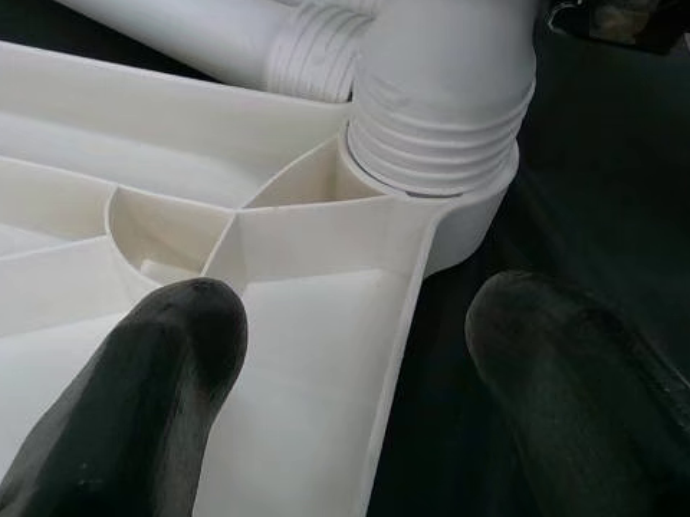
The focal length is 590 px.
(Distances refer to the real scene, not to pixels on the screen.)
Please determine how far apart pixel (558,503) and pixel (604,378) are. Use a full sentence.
Measured point to point, pixel (558,503) and pixel (604,378) are 1.8 cm apart.

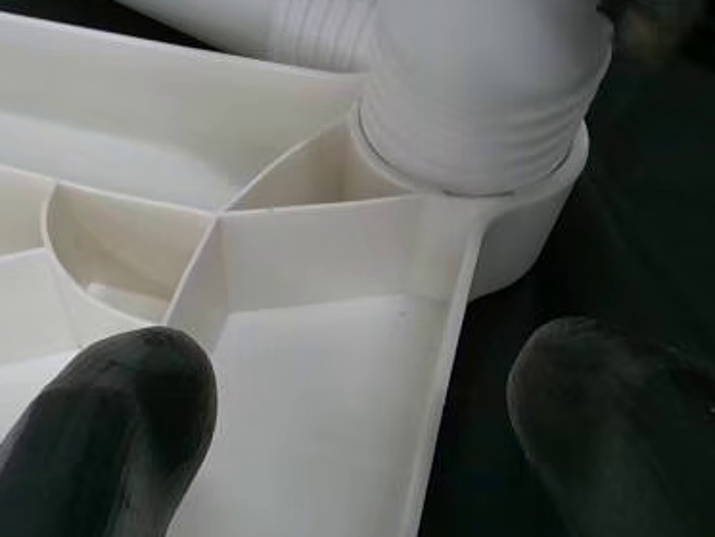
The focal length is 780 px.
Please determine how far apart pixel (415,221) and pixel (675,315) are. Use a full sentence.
Measured point to point, pixel (415,221) and pixel (675,315) are 9.3 cm apart.

